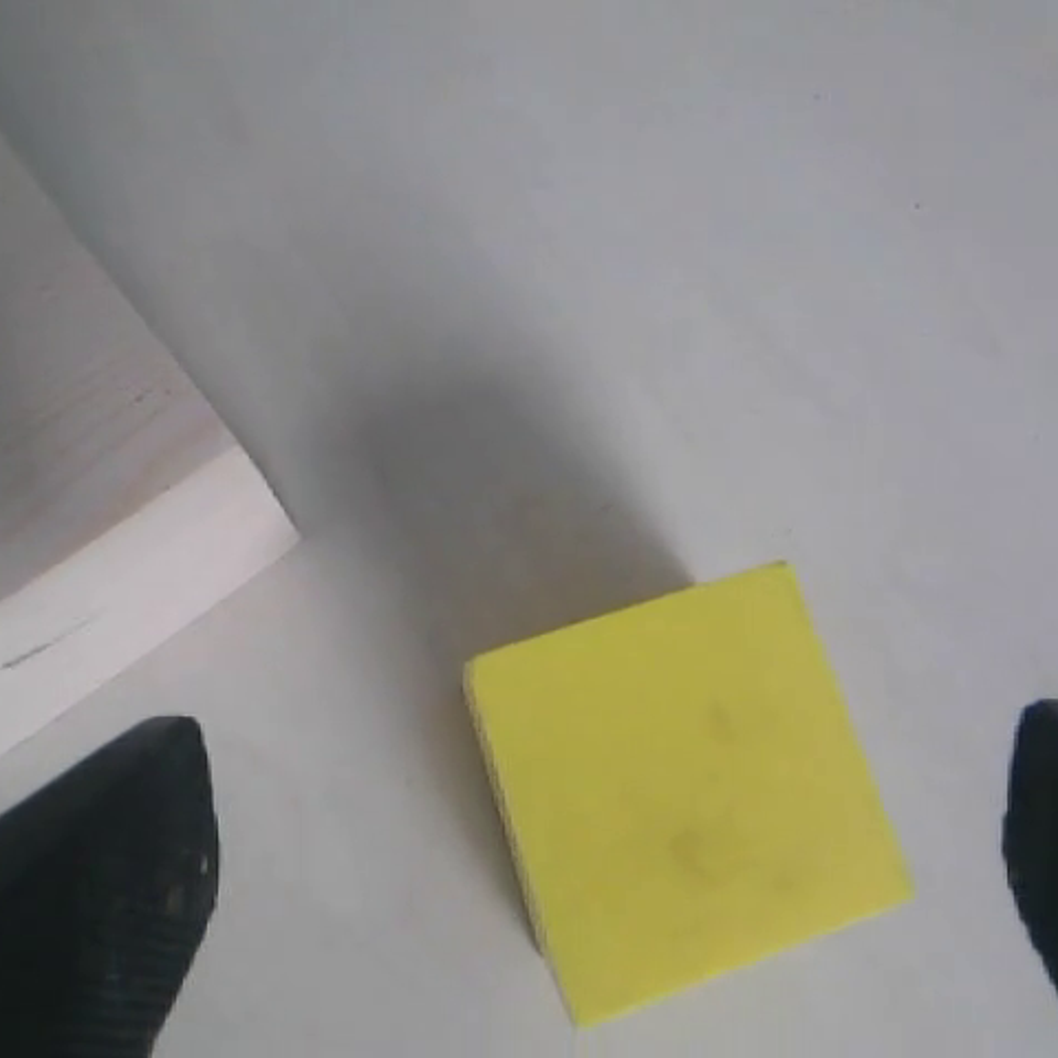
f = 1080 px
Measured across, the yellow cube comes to 6.0 centimeters.
